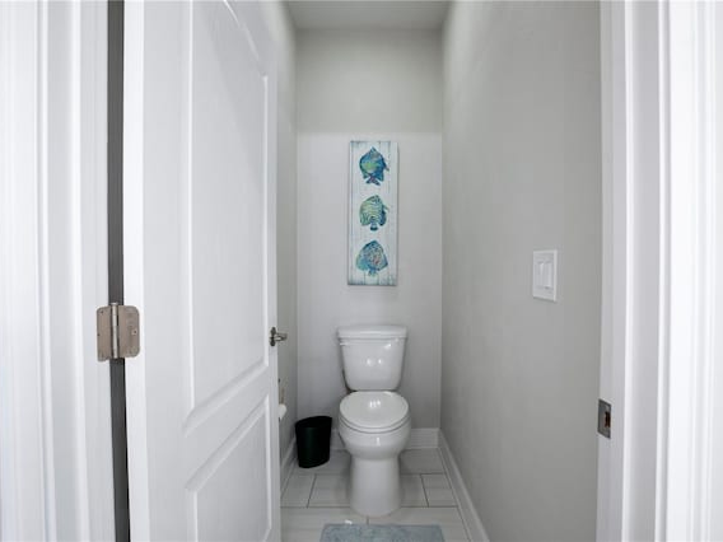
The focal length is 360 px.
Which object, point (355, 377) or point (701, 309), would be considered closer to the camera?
point (701, 309)

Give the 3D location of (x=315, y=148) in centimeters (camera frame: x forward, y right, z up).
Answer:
(226, -29, 77)

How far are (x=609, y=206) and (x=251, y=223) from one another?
873 mm

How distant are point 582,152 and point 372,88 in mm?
1783

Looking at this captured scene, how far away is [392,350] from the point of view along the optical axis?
6.82 feet

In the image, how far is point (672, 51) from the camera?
1.32 feet

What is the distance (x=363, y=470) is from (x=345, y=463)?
46 cm

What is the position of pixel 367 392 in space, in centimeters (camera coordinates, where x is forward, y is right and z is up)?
(194, 3, -66)

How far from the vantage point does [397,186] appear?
2241 millimetres

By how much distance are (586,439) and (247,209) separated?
1.00 meters

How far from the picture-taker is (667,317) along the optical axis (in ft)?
1.33

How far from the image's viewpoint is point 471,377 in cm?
156

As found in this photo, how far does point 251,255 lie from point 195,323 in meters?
0.35

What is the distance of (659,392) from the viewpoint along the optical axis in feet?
1.34

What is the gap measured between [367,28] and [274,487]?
2490 mm

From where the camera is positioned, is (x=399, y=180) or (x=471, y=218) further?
(x=399, y=180)

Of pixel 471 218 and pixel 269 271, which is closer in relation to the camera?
pixel 269 271

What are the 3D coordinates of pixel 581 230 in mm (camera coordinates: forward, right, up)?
(762, 478, 87)

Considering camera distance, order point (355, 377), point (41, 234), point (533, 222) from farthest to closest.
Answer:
1. point (355, 377)
2. point (533, 222)
3. point (41, 234)

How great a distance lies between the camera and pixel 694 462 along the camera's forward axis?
0.41m

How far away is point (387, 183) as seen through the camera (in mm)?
2221

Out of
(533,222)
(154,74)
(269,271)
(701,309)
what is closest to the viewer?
(701,309)

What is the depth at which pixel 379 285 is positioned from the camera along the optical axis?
2246mm
